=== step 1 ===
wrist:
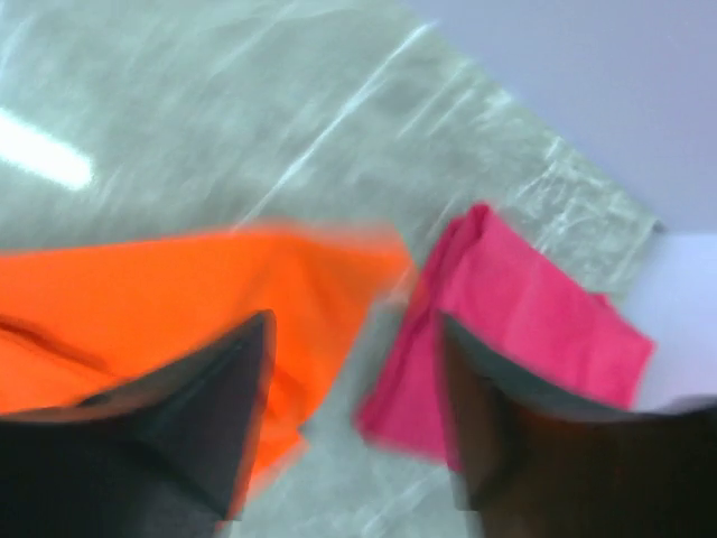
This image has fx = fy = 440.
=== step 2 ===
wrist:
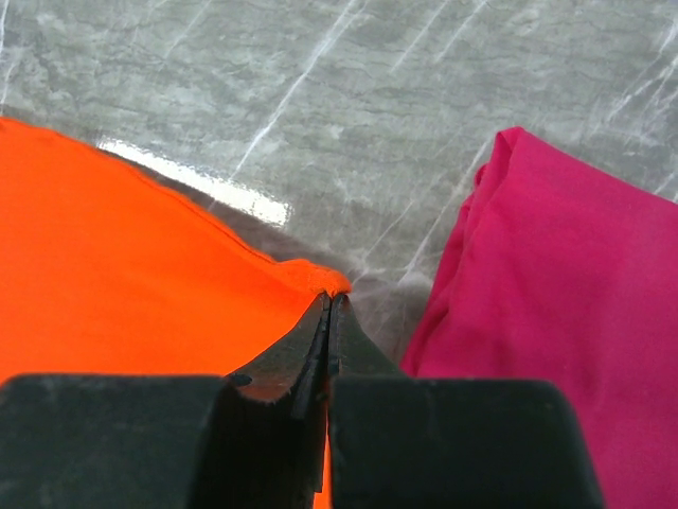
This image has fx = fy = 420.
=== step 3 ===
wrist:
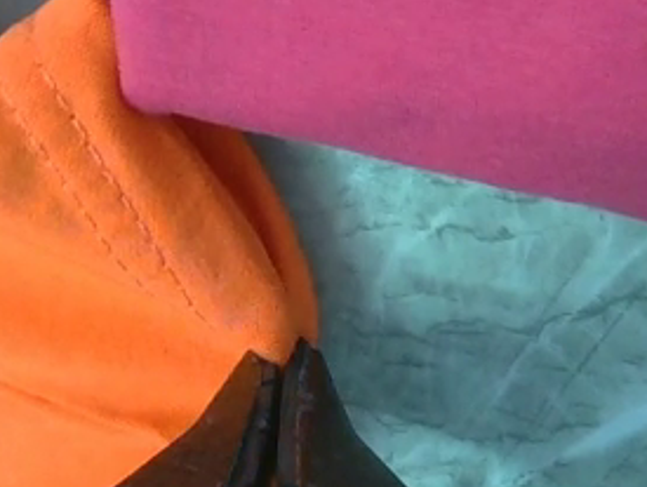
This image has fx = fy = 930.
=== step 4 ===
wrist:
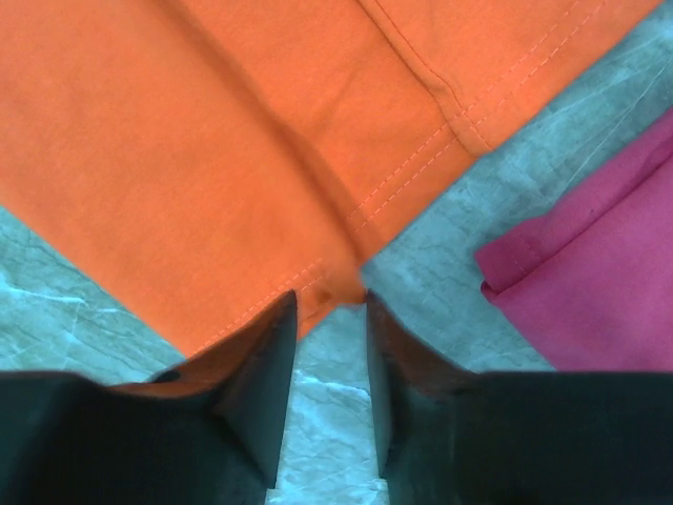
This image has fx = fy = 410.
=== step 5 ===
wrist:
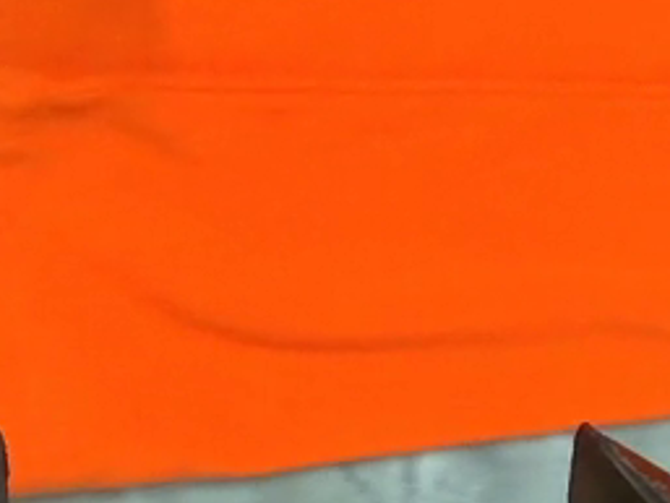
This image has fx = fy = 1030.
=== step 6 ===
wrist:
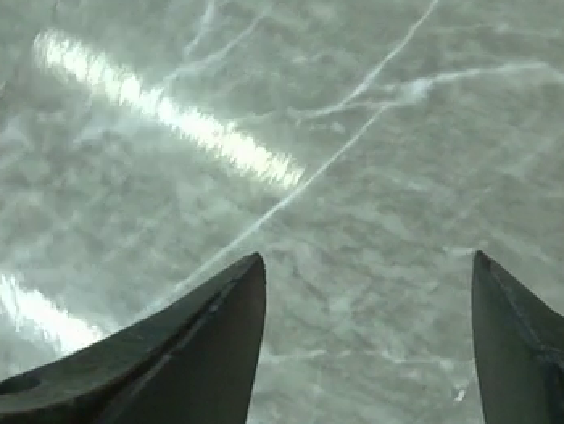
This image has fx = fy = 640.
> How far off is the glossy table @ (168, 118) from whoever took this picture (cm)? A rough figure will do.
41 centimetres
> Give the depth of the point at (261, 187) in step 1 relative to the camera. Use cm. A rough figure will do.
30 centimetres
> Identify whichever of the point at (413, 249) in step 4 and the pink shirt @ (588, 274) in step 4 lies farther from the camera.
The point at (413, 249) in step 4
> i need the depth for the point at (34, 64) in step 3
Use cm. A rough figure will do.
12 centimetres
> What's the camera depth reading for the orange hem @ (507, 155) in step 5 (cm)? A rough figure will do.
28 centimetres
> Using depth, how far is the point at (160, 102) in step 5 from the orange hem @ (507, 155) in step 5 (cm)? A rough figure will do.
9 centimetres
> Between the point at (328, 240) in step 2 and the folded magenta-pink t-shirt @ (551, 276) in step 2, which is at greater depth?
The point at (328, 240) in step 2
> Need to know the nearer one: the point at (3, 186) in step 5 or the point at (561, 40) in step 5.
The point at (3, 186) in step 5
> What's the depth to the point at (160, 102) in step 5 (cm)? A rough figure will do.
25 centimetres
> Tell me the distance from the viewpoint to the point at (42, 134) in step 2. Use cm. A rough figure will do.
25 centimetres
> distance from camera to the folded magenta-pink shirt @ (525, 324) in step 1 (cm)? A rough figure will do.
37 centimetres
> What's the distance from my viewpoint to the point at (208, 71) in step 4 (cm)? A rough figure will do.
14 centimetres
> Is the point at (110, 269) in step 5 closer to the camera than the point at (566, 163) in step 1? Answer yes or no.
Yes
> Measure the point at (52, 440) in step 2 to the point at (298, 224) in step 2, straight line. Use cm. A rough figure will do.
22 centimetres
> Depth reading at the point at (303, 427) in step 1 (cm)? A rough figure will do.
32 centimetres
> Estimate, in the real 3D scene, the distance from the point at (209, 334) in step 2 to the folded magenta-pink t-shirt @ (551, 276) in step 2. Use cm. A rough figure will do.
19 centimetres
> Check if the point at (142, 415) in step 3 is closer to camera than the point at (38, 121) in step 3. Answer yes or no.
No
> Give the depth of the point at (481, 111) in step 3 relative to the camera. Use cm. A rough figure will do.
10 centimetres
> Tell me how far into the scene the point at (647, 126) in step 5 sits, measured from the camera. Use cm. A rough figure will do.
29 centimetres
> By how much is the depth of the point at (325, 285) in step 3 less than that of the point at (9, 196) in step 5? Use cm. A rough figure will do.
9 centimetres
